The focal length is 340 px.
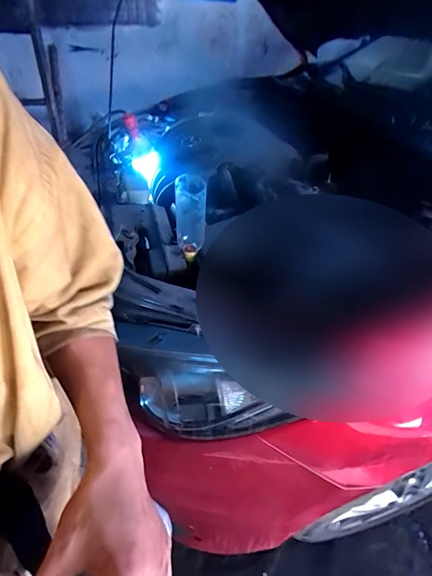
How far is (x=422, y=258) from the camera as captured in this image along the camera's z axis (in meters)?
0.728

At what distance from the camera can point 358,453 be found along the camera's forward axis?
1.767 ft

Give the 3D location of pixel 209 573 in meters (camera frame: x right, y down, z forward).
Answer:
(-0.022, 0.905, 1.073)

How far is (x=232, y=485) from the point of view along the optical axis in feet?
1.897

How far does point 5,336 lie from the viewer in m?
0.232

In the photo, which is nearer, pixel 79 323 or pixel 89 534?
pixel 89 534

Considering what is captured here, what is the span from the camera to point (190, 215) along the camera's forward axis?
2.372 ft

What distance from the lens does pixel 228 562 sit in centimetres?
108.8

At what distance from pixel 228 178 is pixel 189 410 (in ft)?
2.211

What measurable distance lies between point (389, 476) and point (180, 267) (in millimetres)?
571

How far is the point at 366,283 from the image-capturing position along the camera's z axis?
0.813 metres

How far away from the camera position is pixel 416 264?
0.736 m

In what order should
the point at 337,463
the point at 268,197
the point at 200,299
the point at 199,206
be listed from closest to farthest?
the point at 337,463, the point at 199,206, the point at 268,197, the point at 200,299

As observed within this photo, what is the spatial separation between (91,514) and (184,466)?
37.3 cm

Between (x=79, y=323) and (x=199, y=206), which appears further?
(x=199, y=206)

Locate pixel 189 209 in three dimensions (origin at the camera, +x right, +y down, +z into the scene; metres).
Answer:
(-0.056, -0.166, 0.716)

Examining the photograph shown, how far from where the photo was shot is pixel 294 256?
0.896 m

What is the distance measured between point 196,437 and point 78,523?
0.320m

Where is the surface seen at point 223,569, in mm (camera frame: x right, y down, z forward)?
(24, 898, 1082)

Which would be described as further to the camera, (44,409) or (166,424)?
(166,424)

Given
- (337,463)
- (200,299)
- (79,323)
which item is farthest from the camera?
(200,299)

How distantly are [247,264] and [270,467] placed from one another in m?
0.585

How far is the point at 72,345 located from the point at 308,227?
66.0 centimetres
